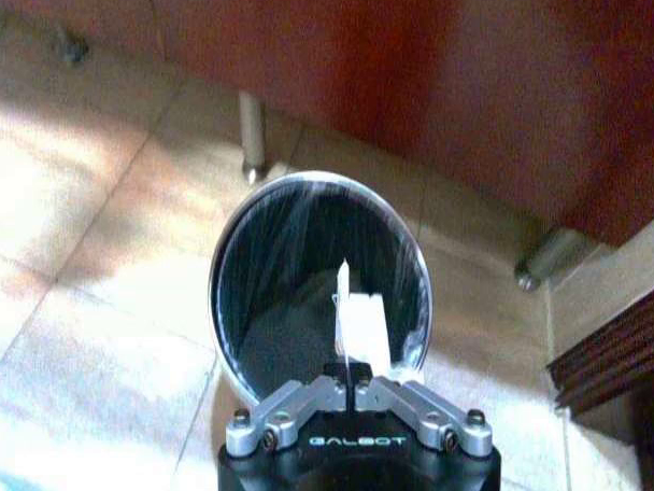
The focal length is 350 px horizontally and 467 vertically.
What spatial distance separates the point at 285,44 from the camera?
503 mm

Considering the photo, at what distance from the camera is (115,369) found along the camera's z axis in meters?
0.55

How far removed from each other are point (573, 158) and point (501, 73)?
0.483 feet

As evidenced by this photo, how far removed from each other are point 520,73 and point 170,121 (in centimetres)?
69.5

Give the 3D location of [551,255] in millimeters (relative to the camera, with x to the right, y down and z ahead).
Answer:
(424, 15, 657)

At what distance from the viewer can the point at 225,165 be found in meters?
0.76

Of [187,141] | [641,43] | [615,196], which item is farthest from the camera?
[187,141]

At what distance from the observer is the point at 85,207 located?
67.4 cm

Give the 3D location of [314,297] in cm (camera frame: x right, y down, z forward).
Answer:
(-1.9, 6.1, 53.6)

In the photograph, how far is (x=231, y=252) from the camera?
38.3 cm

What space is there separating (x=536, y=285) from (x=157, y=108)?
0.88m

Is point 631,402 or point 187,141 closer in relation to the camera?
point 631,402

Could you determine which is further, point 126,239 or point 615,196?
point 126,239

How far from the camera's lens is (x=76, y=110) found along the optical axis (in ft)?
2.54

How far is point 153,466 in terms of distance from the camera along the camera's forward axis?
50.0 centimetres

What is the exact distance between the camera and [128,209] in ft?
2.25

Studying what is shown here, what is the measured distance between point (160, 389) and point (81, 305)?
187mm
